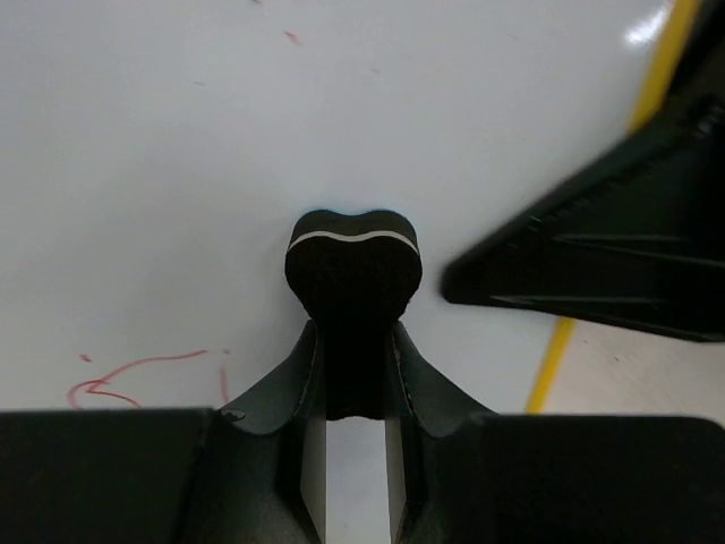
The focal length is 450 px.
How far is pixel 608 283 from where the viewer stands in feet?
0.429

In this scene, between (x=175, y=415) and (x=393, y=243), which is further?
(x=393, y=243)

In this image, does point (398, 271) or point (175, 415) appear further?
point (398, 271)

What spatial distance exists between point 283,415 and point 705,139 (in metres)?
0.117

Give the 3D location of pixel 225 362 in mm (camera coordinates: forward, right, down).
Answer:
(150, -47, 28)

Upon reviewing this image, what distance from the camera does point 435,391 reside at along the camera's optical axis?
88mm

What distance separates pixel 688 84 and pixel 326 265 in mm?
106

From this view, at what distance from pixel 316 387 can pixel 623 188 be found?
92 millimetres

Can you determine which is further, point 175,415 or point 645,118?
point 645,118

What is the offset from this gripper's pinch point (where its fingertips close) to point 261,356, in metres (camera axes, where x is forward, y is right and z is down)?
(0.001, -0.034, 0.009)

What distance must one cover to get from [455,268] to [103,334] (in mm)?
116

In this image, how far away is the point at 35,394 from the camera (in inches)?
6.05

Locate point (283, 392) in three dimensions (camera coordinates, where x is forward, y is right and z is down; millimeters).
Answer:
(88, -16, 22)

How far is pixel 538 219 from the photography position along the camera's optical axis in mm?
126

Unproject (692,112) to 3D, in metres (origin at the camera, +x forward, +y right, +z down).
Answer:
(0.109, 0.081, -0.041)

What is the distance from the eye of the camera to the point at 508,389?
16.2cm

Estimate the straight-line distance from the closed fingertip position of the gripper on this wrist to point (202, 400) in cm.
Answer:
6.2

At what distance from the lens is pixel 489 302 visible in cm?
14.2

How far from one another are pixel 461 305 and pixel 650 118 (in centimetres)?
7.4

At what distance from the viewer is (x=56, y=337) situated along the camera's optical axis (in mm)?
143

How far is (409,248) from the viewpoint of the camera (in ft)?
0.407

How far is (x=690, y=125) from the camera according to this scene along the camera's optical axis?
0.108 m

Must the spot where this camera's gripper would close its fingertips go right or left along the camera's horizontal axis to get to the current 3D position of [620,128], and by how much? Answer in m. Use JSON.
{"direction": "right", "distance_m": 0.073}

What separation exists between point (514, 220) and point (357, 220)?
47mm
